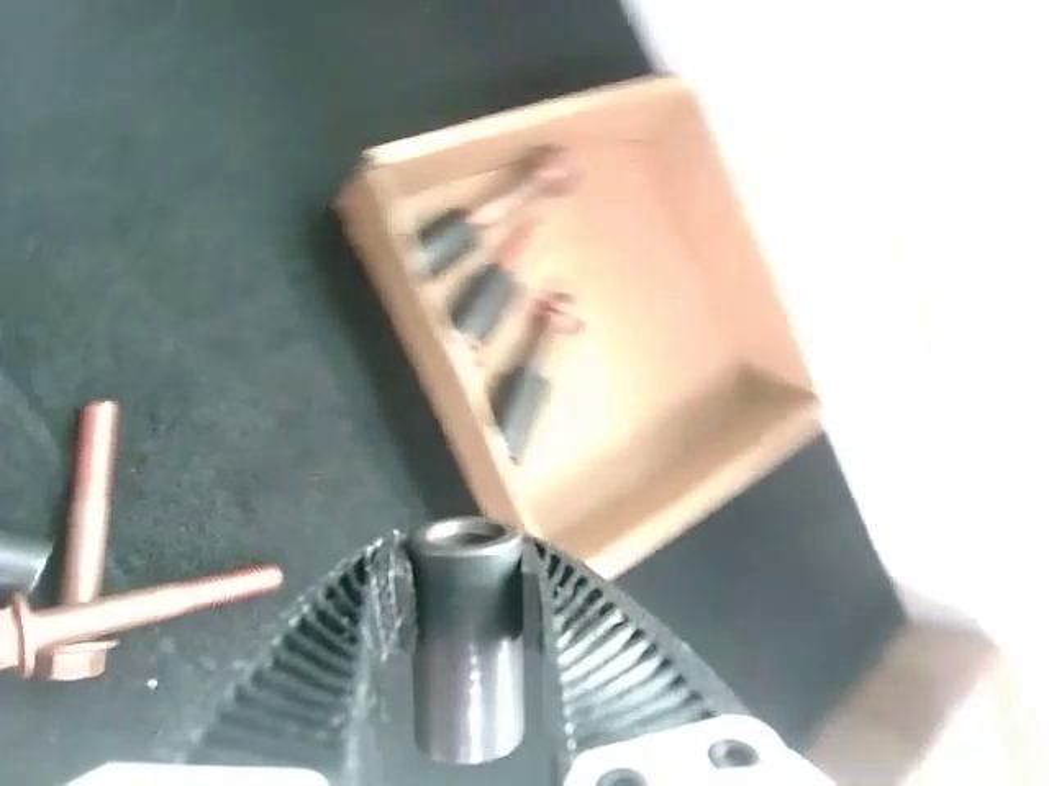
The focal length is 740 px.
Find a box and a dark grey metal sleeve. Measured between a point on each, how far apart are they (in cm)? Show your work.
Box: at (682, 397), depth ≈ 30.9 cm
Dark grey metal sleeve: at (467, 667), depth ≈ 12.1 cm
Difference in the image plane ≈ 8.3 cm
Depth difference = 30.9 − 12.1 = 18.8 cm
Total distance = √(difference in the image plane² + depth difference²) = √(8.3² + 18.8²) = 20.6 cm
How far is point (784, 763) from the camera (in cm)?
7.9
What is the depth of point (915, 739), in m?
0.32
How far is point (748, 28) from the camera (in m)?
0.31
